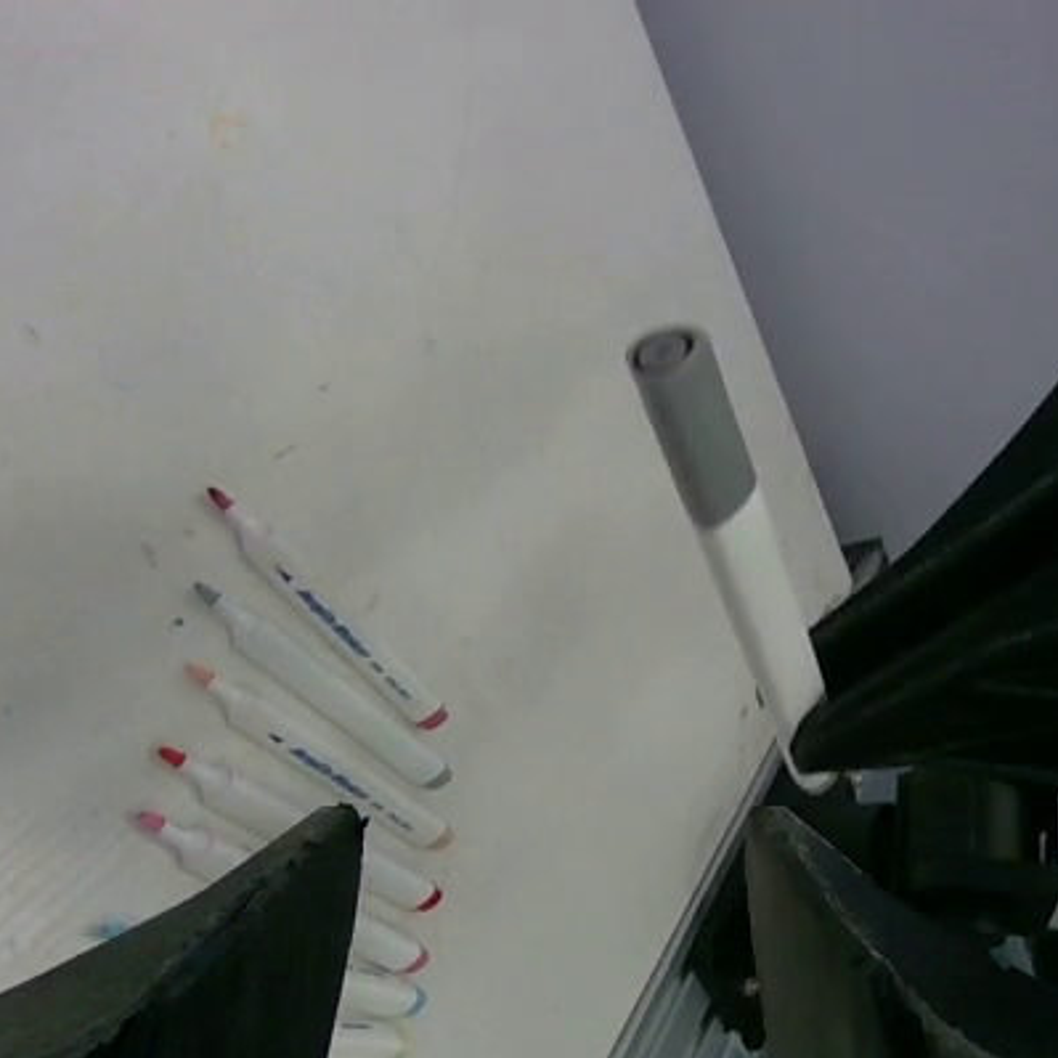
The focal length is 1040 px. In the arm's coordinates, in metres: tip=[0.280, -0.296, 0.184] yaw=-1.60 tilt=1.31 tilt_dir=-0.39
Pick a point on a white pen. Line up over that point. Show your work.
White pen: pixel (369, 656)
Spot straight below the gripper: (5, 865)
Error right in the picture ≈ 0.105 m
Error up in the picture ≈ 0.077 m
Picture right, in the arm's axes = (cos(yaw), sin(yaw)) = (cos(-1.60), sin(-1.60)) = (-0.029, -1.000)
Picture up, in the arm's axes = (-sin(yaw), cos(yaw)) = (1.000, -0.029)
Move = error right · picture right + error up · picture up = 0.105 · (-0.029, -1.000) + 0.077 · (1.000, -0.029) = (0.074, -0.107) m
New position = tip + move = (0.280, -0.296) + (0.074, -0.107) = (0.354, -0.403) m
Length of the move = √(0.074² + (-0.107)²) = 0.130 m
Lined up before moving (within 0.02 m)? 0.130 ≥ 0.02, so no
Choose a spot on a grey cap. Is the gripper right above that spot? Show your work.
Grey cap: pixel (674, 369)
Spot straight below the gripper: (5, 865)
Error right in the picture ≈ -0.012 m, ignoring height (the point only appears right of the landing spot because of the viewpoint)
Error up in the picture ≈ 0.057 m
Picture right, in the arm's axes = (cos(yaw), sin(yaw)) = (cos(-1.60), sin(-1.60)) = (-0.029, -1.000)
Picture up, in the arm's axes = (-sin(yaw), cos(yaw)) = (1.000, -0.029)
Move = error right · picture right + error up · picture up = -0.012 · (-0.029, -1.000) + 0.057 · (1.000, -0.029) = (0.057, 0.010) m
New position = tip + move = (0.280, -0.296) + (0.057, 0.010) = (0.337, -0.286) m
Length of the move = √(0.057² + 0.010²) = 0.058 m
Lined up (within 0.02 m)? 0.058 ≥ 0.02, so no
